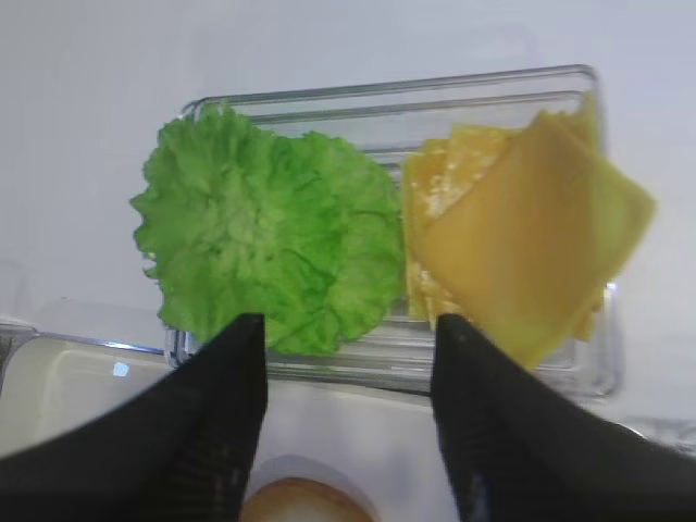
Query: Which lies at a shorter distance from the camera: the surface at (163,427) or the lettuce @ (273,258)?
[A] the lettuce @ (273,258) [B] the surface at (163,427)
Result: B
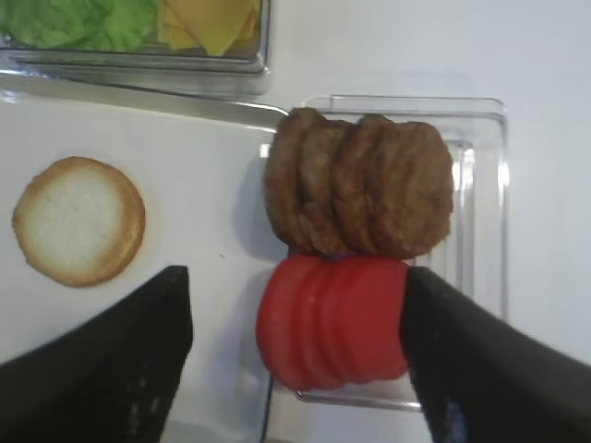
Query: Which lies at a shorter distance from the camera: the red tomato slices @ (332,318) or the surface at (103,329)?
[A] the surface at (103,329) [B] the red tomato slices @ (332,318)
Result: A
